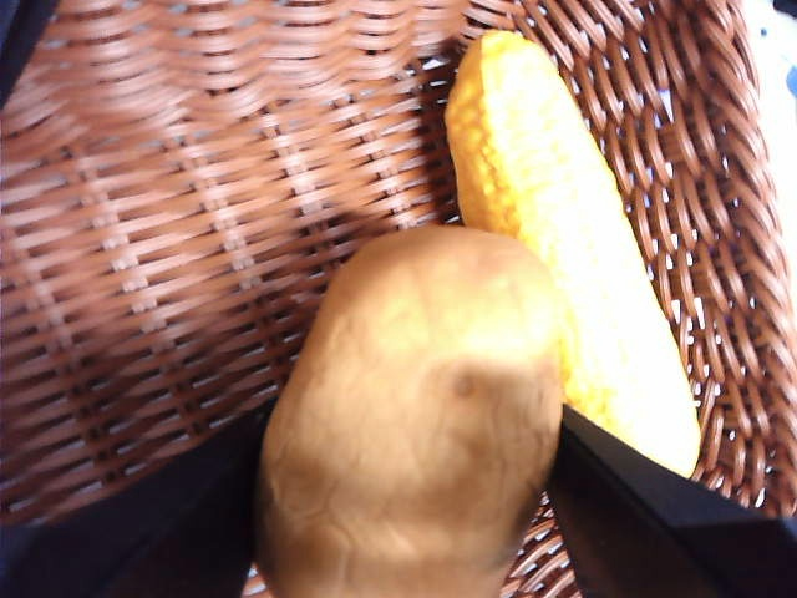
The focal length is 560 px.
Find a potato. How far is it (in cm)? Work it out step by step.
Position in the image: (419, 411)
Edge pixels: (274, 409), (560, 416)
Size in the image = sqrt((560 - 274)**2 + (416 - 409)**2) = 286 px
Physical size ~ 5.4 cm
Depth = focal length * physical size / size in the image = 560 * 5.4 / 286 = 10.6 cm
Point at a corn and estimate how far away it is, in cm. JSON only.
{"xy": [559, 249], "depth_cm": 15.7}
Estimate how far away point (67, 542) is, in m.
0.06
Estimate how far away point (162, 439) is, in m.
0.16
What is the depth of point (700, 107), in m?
0.18
